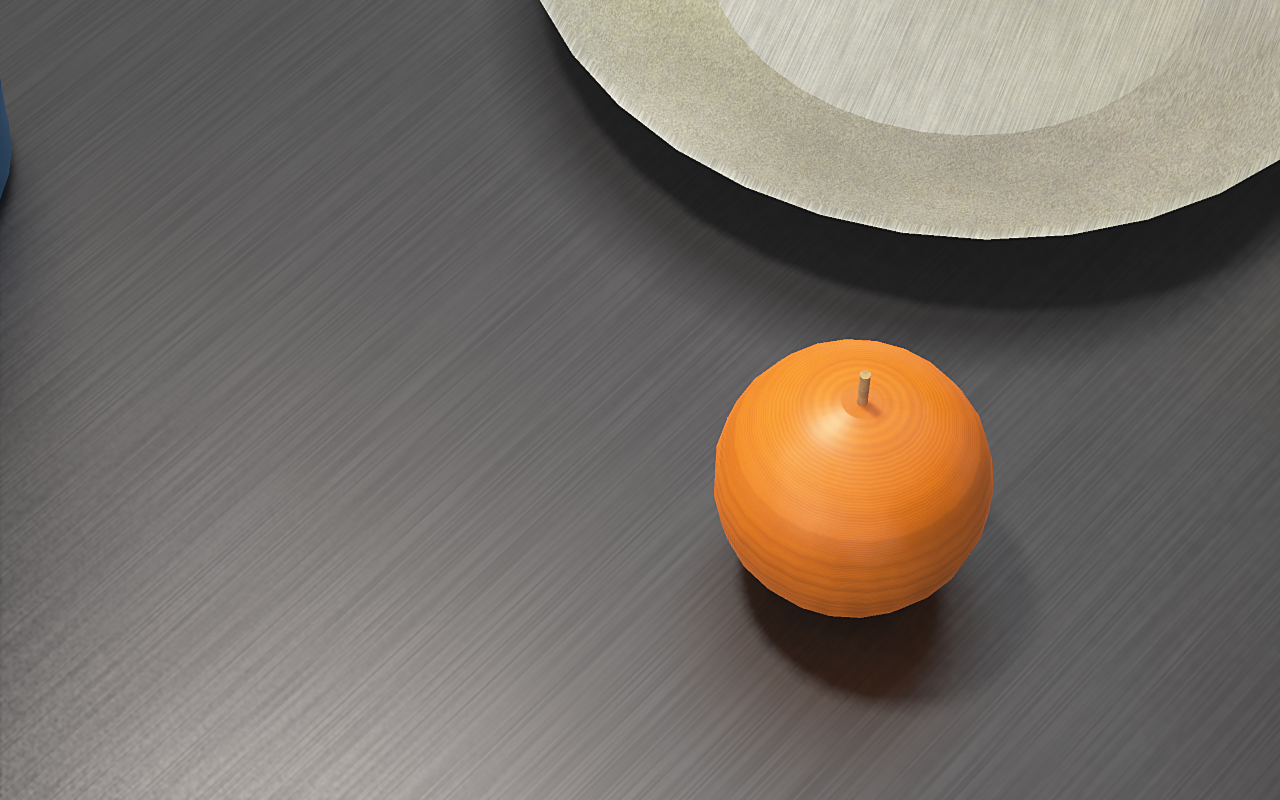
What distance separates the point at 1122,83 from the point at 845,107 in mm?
73

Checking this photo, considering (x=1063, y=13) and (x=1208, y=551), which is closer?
(x=1208, y=551)

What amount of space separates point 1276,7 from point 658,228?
6.96 inches

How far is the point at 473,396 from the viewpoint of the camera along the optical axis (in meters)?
0.854

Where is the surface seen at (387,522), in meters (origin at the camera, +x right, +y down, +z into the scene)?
(-0.060, 0.029, 0.832)

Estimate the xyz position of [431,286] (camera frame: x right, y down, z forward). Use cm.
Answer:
(-5.2, -2.8, 87.4)

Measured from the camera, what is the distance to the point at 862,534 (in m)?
0.776

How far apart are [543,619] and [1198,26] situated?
252mm

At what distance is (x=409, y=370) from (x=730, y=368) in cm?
7.9

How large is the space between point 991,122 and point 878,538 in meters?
0.168

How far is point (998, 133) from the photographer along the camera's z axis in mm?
903

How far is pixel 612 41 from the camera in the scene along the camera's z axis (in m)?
0.899

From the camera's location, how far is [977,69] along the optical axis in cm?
91.6

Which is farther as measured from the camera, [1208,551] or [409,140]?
[409,140]

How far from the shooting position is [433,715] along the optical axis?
800 millimetres

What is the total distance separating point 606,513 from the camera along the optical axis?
0.835 metres

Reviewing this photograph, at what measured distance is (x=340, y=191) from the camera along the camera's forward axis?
892 mm

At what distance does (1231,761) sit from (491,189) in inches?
9.44

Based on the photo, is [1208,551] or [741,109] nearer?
[1208,551]

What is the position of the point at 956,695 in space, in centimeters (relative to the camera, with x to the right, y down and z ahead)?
(7.3, 6.8, 80.6)

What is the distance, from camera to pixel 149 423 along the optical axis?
0.848 m
